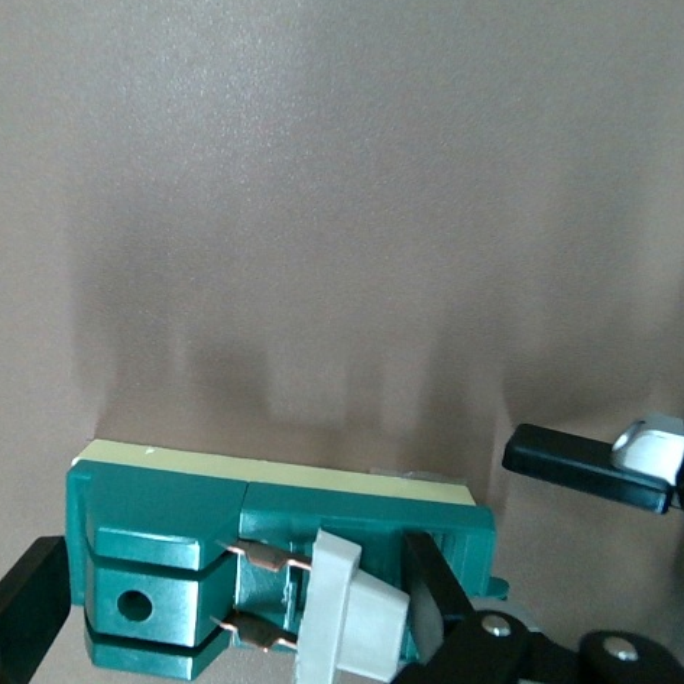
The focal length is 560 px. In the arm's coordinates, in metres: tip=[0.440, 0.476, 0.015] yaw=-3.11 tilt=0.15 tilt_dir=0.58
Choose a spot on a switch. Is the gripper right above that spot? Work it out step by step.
Switch: pixel (151, 560)
Where the gripper would land: (234, 542)
Error right in the image ≈ -0.015 m
Error up in the image ≈ 0.013 m (as if seen from straight overhead; perspective puts the point's pixel below the landing spot)
Image right, in the arm's axes = (cos(yaw), sin(yaw)) = (cos(-3.11), sin(-3.11)) = (-1.000, -0.032)
Image up, in the arm's axes = (-sin(yaw), cos(yaw)) = (0.032, -1.000)
Move = error right × image right + error up × image up = -0.015 × (-1.000, -0.032) + 0.013 × (0.032, -1.000) = (0.015, -0.013) m
New position = tip + move = (0.440, 0.476) + (0.015, -0.013) = (0.455, 0.463) m
Length of the move = √(0.015² + (-0.013)²) = 0.01985 m
Lined up (within 0.02 m)? 0.01985 < 0.02, so yes
